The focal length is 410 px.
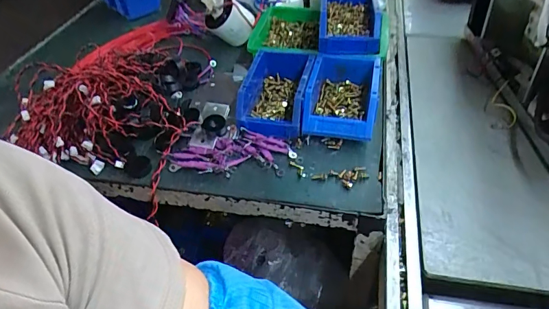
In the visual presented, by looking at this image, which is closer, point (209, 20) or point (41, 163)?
point (41, 163)

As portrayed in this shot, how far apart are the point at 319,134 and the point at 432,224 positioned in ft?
0.677

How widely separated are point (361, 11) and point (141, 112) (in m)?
0.444

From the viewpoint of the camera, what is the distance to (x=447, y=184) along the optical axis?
1.921 ft

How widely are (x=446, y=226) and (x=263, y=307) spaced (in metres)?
0.350

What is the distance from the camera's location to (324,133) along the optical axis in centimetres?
62.5

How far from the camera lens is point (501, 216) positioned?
55.0cm

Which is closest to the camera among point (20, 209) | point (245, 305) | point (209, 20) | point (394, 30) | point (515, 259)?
point (20, 209)

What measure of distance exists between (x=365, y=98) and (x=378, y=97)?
1.39 inches

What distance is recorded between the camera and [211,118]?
644 millimetres

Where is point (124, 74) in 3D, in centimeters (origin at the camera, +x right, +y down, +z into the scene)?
(-24.5, -13.1, 66.7)

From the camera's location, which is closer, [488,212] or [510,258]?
[510,258]

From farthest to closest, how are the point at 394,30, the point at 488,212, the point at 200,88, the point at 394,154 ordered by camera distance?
the point at 394,30 → the point at 200,88 → the point at 394,154 → the point at 488,212

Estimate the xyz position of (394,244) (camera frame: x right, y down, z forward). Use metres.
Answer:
(0.154, 0.115, 0.522)

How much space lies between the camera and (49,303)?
0.184m

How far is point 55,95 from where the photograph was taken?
2.064 feet

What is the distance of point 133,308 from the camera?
224 millimetres

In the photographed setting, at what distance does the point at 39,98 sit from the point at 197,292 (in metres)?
0.531

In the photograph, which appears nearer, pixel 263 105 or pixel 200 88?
pixel 263 105

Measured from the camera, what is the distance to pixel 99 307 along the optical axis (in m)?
0.217

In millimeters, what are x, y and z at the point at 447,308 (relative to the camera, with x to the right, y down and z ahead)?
(203, 181, 479)

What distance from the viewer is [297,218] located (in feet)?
1.850
